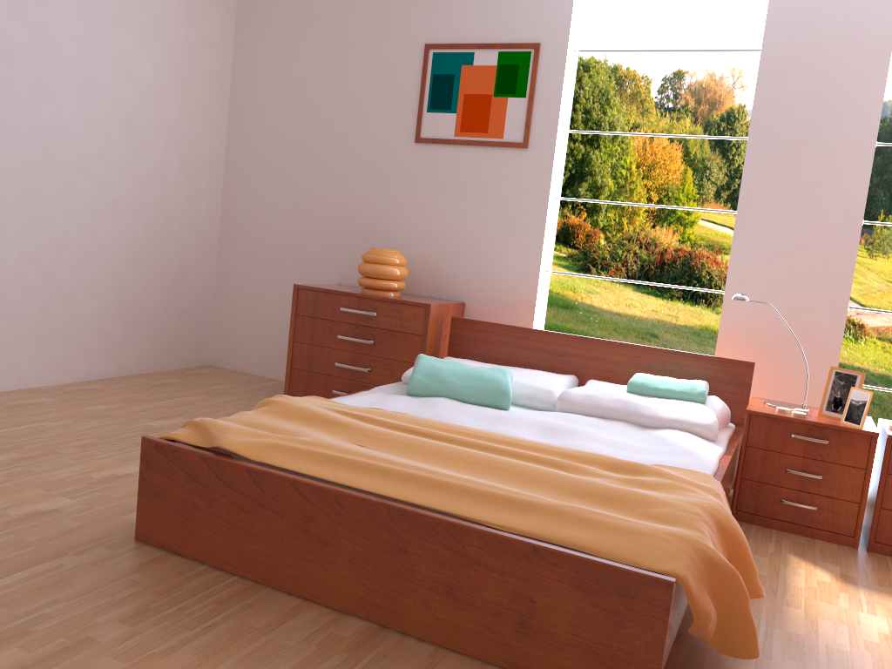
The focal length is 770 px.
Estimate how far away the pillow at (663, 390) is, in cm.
320.8
